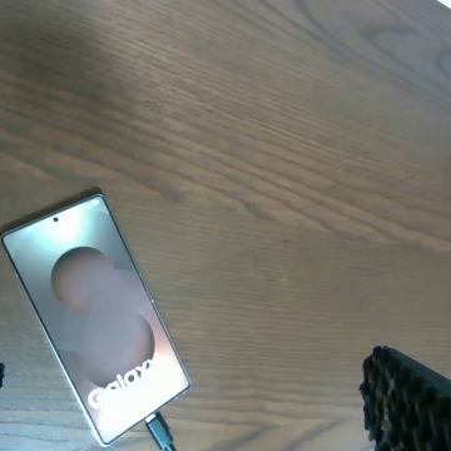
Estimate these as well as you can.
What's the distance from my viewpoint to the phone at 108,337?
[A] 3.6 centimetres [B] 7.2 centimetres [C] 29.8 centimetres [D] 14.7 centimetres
[C]

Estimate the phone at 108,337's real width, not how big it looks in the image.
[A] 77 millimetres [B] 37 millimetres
[A]

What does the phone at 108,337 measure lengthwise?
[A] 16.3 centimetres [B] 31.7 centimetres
[A]

